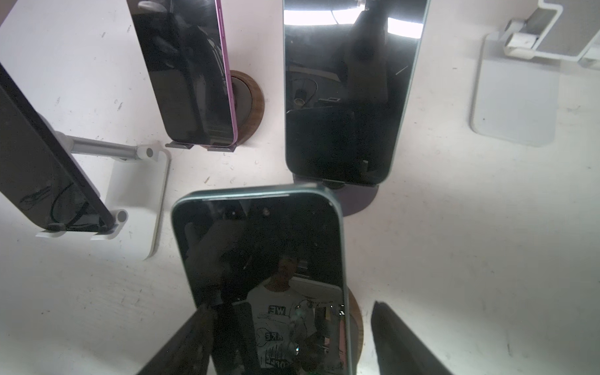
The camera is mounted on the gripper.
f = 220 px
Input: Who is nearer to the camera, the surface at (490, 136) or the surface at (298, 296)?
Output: surface at (298, 296)
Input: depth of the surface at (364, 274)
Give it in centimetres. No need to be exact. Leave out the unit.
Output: 20
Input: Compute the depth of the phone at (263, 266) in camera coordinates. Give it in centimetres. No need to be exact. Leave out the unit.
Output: 9
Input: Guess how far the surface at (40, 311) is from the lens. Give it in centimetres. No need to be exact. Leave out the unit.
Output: 22
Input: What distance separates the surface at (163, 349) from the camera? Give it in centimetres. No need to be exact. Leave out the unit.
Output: 7
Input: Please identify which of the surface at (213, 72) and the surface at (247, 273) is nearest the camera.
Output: surface at (247, 273)
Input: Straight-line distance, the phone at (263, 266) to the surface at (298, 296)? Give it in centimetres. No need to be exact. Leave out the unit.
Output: 2
